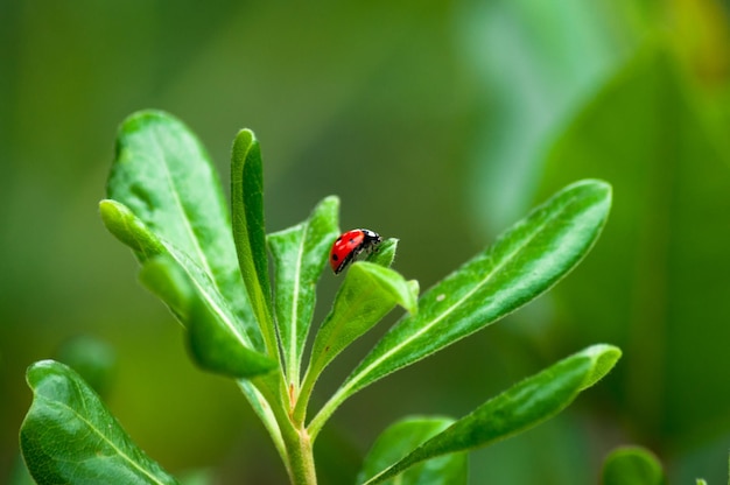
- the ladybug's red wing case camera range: 7.6 in
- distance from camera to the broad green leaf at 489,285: 7.2 in
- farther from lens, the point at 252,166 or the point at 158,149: The point at 158,149
